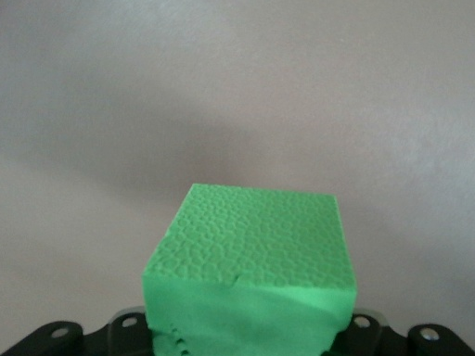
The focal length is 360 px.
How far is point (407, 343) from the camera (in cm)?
10.8
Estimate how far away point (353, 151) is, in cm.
24.2
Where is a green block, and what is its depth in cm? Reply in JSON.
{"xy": [250, 288], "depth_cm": 9.9}
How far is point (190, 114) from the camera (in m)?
0.238
